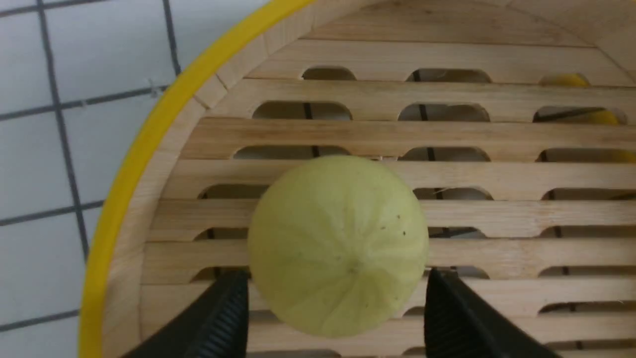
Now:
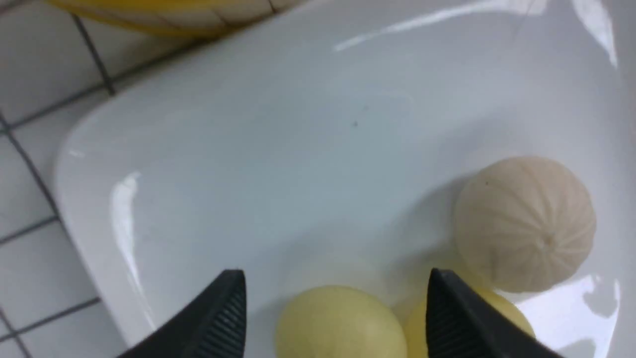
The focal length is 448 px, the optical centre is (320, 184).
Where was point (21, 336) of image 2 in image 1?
out of view
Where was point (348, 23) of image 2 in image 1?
out of view
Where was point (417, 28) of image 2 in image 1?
out of view
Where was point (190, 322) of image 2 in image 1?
on the gripper
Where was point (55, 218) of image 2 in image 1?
out of view
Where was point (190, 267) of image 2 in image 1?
out of view
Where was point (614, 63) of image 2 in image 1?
out of view
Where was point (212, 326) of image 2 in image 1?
on the gripper
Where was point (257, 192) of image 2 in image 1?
out of view
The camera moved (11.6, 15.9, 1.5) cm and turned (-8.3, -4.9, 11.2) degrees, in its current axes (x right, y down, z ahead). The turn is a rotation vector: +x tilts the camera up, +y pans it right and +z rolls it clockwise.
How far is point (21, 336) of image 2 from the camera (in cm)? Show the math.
Match in image 1: out of view, so can't triangulate
Depth by eye: about 21.5 cm
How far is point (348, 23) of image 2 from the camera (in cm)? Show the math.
Match in image 1: out of view, so can't triangulate
Depth by eye: about 17.5 cm
